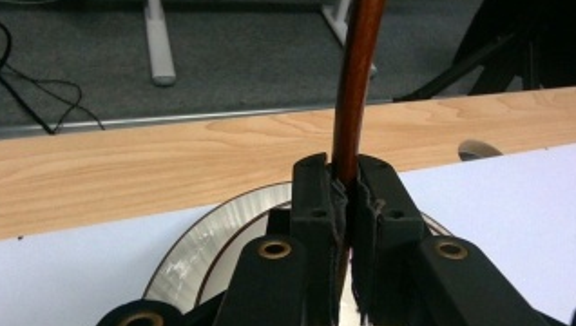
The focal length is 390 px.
* **depth of point (x=386, y=212):** 0.080 m.
* **dist point (x=0, y=115) to point (x=386, y=212):** 1.316 m.
* **closest between point (x=191, y=105) and point (x=361, y=267):** Point (x=361, y=267).
* **point-to-point distance point (x=421, y=225)–point (x=361, y=267):** 0.018 m.
* **which nearer point (x=259, y=149) or point (x=421, y=225):** Point (x=421, y=225).
* **point (x=509, y=212) distance from lens:** 0.281 m.
* **distance between point (x=259, y=149) and point (x=509, y=212):** 0.194 m.
